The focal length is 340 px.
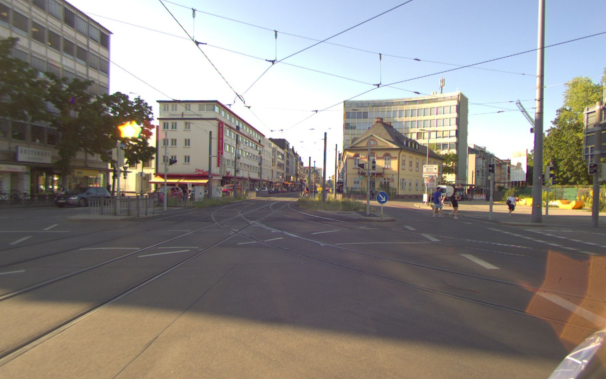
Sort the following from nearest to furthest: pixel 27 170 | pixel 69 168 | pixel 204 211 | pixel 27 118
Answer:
pixel 204 211 → pixel 27 118 → pixel 27 170 → pixel 69 168

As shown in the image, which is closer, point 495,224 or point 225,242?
point 225,242

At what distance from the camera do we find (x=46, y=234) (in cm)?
1013

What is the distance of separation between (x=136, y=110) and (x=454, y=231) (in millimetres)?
36607

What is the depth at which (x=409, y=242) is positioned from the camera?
32.0 feet

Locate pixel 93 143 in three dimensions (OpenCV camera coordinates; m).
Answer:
(-21.27, -4.49, 34.71)

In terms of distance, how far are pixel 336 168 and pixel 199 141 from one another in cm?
2999

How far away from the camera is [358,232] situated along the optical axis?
11.5m

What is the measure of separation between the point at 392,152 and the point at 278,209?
43.1 m

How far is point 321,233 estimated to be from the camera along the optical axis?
11.2m

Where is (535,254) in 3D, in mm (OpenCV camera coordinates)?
(5654, 1516, 8298)

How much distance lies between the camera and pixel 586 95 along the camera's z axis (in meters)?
53.4

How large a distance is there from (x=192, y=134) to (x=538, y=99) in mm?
51438

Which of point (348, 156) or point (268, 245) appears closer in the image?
point (268, 245)

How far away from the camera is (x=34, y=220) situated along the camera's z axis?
13923 mm

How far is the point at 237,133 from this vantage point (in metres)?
72.5

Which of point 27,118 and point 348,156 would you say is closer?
point 27,118

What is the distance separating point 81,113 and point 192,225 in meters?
21.8

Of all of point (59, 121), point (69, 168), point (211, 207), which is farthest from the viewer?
point (69, 168)

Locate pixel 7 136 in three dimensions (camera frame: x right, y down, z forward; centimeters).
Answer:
(-2543, -436, 2935)

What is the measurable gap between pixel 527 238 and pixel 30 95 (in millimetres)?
29256

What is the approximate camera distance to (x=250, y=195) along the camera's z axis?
145 feet

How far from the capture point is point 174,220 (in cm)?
1482
